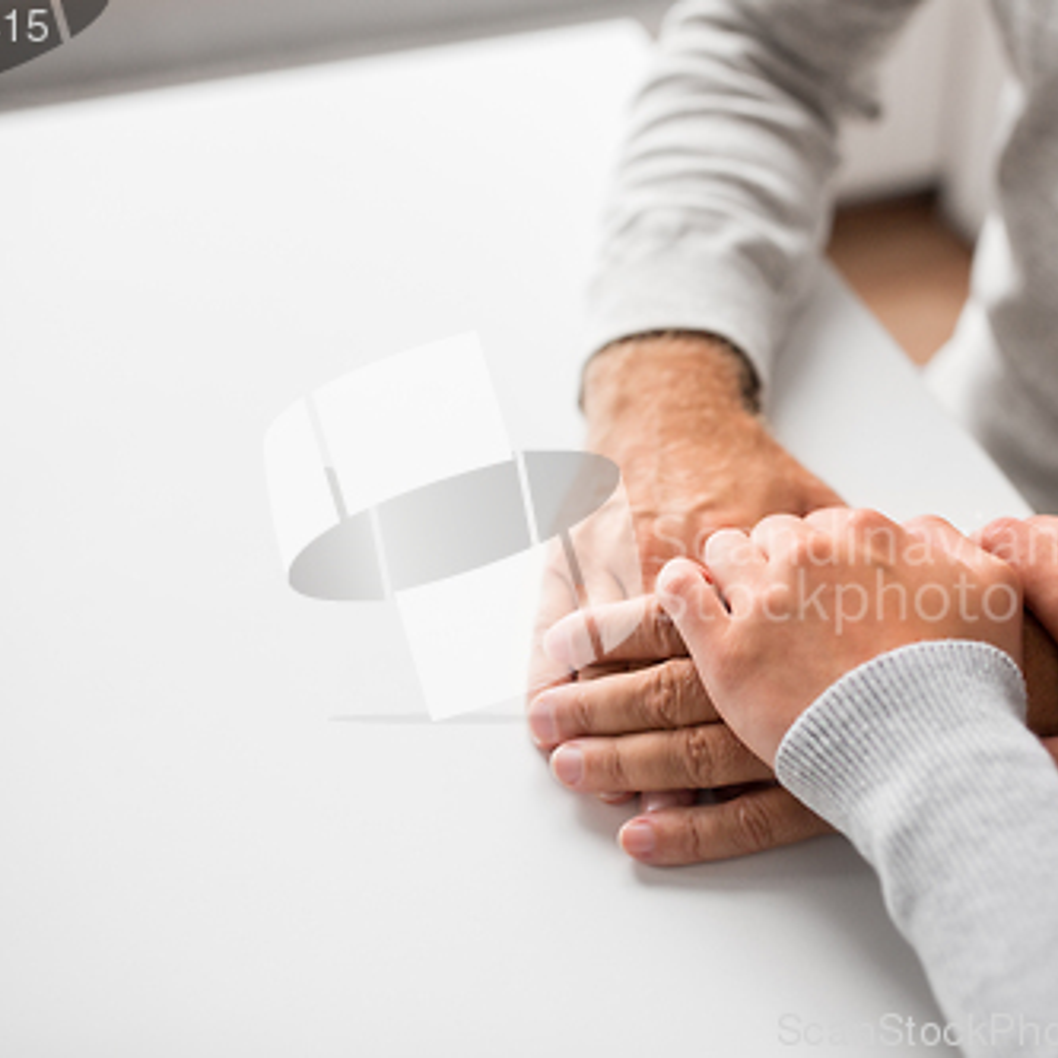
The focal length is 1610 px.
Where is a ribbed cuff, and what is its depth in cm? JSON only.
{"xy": [900, 722], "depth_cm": 51.7}
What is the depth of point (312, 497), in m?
0.64
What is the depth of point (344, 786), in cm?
56.4
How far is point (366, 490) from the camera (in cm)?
62.5
